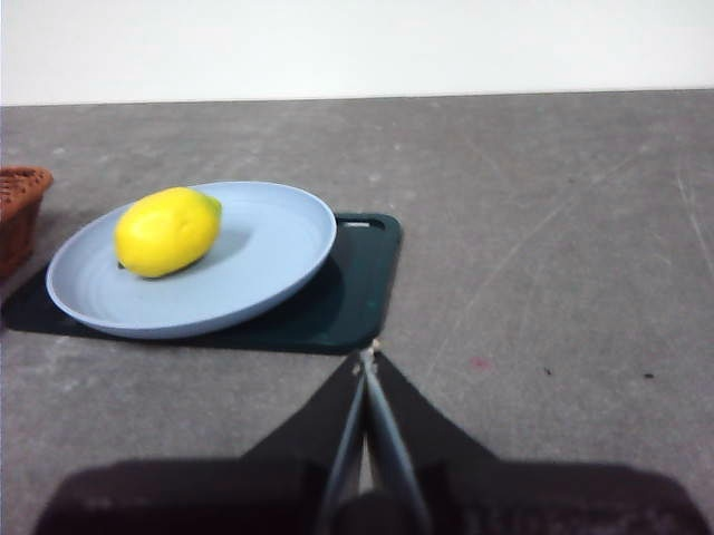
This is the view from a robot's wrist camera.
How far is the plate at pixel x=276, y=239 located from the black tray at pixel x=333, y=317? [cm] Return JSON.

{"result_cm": 10.6}

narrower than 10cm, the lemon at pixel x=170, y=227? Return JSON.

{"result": true}

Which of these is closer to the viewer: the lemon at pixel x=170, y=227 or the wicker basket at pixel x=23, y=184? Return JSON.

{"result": "lemon"}

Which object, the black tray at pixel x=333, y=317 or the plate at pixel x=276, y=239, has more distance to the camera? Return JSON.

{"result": "plate"}

